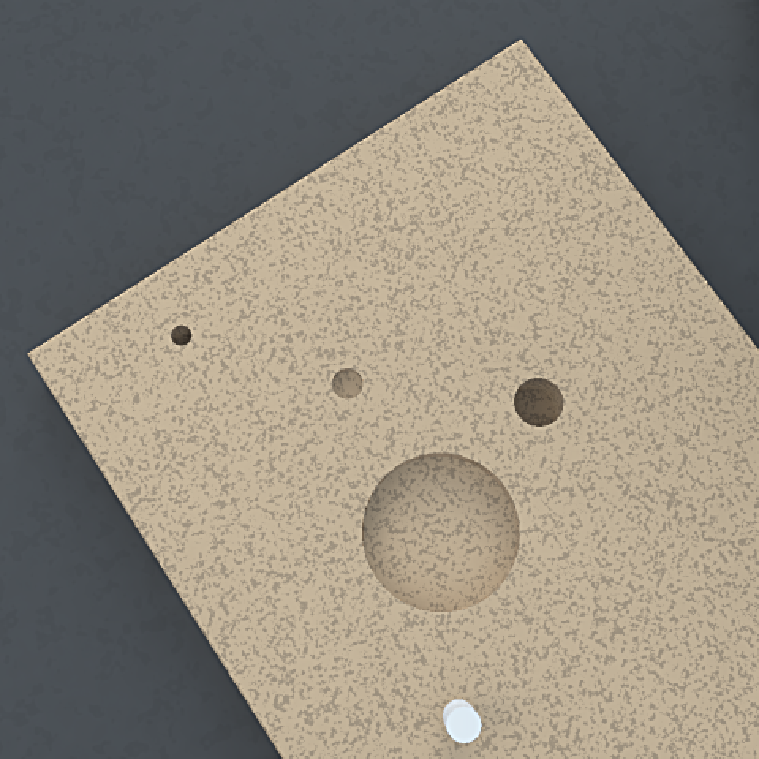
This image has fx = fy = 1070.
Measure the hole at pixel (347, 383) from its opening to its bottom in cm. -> 0.3
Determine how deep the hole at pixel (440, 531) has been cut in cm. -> 0.7
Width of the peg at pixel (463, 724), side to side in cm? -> 0.7
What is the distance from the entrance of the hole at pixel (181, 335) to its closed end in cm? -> 0.9
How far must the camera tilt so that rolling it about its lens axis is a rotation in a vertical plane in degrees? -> 79
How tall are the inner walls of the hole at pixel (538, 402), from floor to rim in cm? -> 1.4
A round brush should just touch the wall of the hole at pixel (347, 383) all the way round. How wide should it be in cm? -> 0.7
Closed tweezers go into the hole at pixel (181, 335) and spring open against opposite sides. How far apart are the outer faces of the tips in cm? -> 0.5
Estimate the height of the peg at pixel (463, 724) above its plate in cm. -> 1.5
